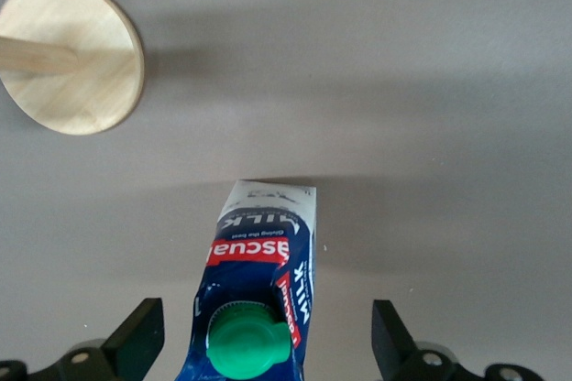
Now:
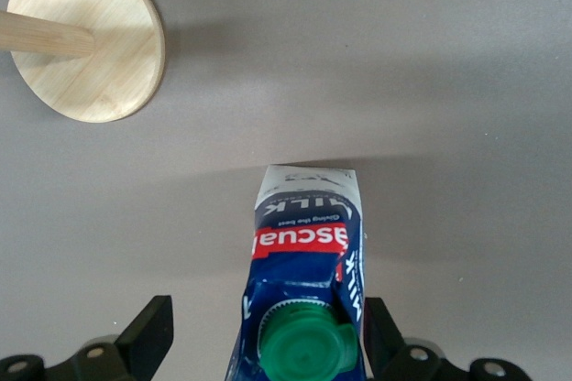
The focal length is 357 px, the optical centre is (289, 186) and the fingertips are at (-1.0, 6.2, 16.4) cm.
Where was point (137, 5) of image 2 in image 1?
[119, 29]
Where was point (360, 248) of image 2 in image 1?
[310, 259]
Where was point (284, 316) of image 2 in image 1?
[229, 314]
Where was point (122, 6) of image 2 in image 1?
[105, 30]
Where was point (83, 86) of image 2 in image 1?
[65, 101]
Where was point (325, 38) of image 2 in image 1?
[292, 67]
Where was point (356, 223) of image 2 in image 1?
[304, 237]
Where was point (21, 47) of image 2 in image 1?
[8, 66]
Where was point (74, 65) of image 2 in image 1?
[57, 81]
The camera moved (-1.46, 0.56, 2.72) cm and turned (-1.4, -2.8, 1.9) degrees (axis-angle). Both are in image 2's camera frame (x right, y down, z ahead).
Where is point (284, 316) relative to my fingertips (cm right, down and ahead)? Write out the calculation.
Same point in image 1: (229, 314)
Lens distortion: small
Without the rotation = (229, 314) rotated by (1.4, 2.8, -1.9) degrees = (251, 305)
Shift in x = 251 - 284 = -33 px
Pixels from centre = 251 - 289 = -38 px
Depth = (focal length * move right - pixels from centre * move ahead) / shift = (357 * (-1.46) - (-38) * 2.72) / (-33) = (-521.22 - (-103.36)) / (-33) = -417.86 / (-33) = 12.7 cm
Right of the camera = (x - centre x) * depth / focal length = (284 - 289) * 12.7 / 357 = -0.2 cm
Down from the camera = (y - centre y) * depth / focal length = (316 - 186) * 12.7 / 357 = 4.6 cm
Offset = (right, down, depth) - fingertips = (-0.2, 4.6, 12.7) - (-1.0, 6.2, 16.4) = (0.8, -1.6, -3.7) cm
Is that point where the fingertips would close? no
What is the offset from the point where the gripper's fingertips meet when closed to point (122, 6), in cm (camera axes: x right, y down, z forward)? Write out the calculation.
Same point in image 1: (105, 30)
Lens distortion: small
Without the rotation = (105, 30) rotated by (1.4, 2.8, -1.9) degrees = (120, 29)
Shift in y = 29 - 6 = 23 px
Pixels from centre = 29 - 186 = -157 px
Depth = (focal length * move down - pixels from centre * move ahead) / shift = (357 * 0.56 - (-157) * 2.72) / 23 = (199.92 - (-427.04)) / 23 = 626.96 / 23 = 27.3 cm
Right of the camera ~ -13.0 cm
Down from the camera ~ -13.9 cm
Offset = (right, down, depth) - fingertips = (-13.0, -13.9, 27.3) - (-1.0, 6.2, 16.4) = (-12.0, -20.1, 10.9) cm
Is that point where the fingertips would close? no
